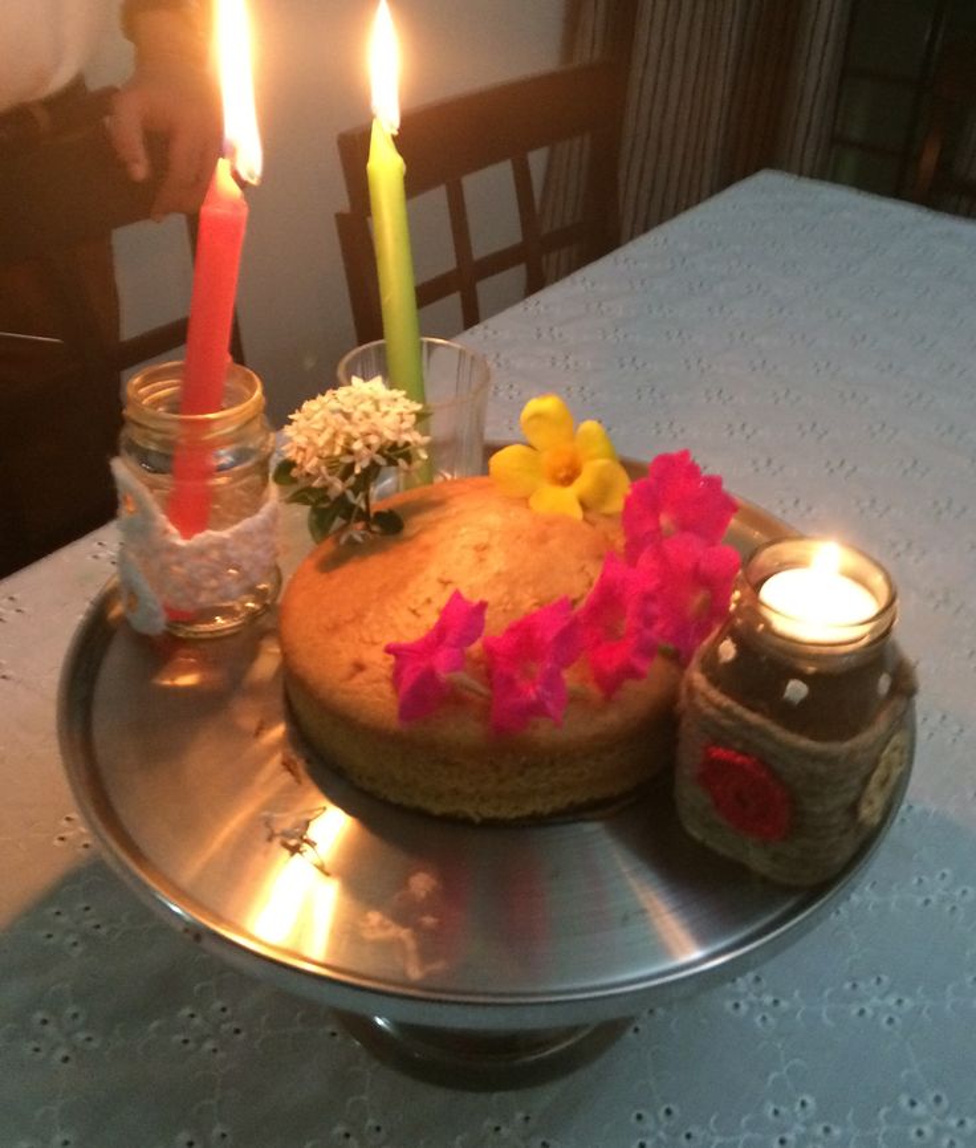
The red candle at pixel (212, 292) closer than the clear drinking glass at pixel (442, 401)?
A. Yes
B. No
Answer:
A. Yes
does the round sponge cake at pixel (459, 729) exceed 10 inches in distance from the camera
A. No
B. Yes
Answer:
B. Yes
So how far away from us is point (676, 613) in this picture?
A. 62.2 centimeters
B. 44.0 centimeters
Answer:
A. 62.2 centimeters
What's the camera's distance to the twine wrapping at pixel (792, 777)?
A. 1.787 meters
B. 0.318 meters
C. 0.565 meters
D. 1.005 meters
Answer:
C. 0.565 meters
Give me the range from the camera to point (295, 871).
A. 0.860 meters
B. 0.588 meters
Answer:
B. 0.588 meters
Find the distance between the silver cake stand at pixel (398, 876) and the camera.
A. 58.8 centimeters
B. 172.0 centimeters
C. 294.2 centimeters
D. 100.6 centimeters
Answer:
A. 58.8 centimeters
